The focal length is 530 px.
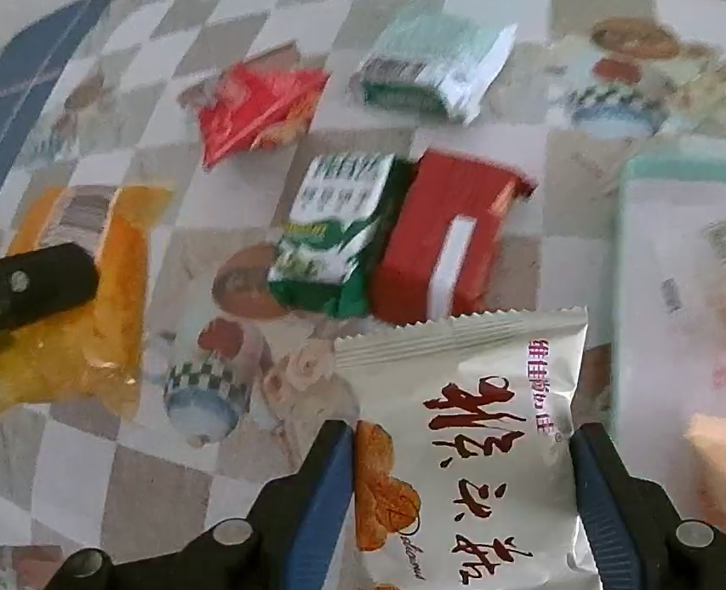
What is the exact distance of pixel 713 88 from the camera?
0.701 feet

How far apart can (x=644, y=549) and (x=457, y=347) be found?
6.3 cm

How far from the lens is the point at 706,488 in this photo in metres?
0.129

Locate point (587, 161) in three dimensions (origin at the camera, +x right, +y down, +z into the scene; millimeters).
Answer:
(103, -63, 221)

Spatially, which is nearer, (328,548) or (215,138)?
(328,548)

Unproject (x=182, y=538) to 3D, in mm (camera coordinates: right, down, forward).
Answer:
(-88, 111, 215)

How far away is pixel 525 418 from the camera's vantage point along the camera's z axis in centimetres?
11.2

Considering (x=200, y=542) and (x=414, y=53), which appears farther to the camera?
(x=414, y=53)

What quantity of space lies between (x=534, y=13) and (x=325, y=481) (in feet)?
0.944

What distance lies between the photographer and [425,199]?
0.208 m

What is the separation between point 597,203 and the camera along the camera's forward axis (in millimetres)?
212

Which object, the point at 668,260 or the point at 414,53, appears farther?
the point at 414,53

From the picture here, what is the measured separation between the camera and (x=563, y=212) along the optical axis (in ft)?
0.709

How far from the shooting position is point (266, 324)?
24.2 centimetres

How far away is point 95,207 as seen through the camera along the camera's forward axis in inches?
6.42

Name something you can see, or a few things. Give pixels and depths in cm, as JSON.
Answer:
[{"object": "green biscuit pack", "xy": [337, 231], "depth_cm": 21.7}, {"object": "red pack", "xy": [448, 239], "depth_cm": 20.0}, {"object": "pale green pack", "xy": [431, 69], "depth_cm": 23.6}, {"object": "small red bag", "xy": [252, 103], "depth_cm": 24.3}]

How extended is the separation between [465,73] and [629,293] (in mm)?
135

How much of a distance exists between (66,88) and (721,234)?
52.2 cm
